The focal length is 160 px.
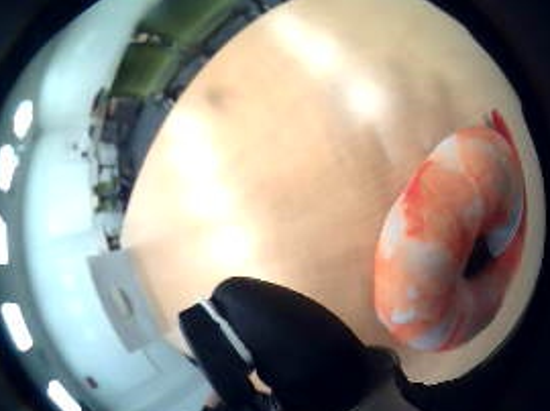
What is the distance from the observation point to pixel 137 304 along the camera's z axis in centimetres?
31.9

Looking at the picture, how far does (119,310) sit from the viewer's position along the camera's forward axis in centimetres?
26.3

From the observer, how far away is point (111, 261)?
0.297m

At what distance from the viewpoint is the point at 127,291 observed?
307 millimetres

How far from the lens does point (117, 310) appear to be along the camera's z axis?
0.846 feet

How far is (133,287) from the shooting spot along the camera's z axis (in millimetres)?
329
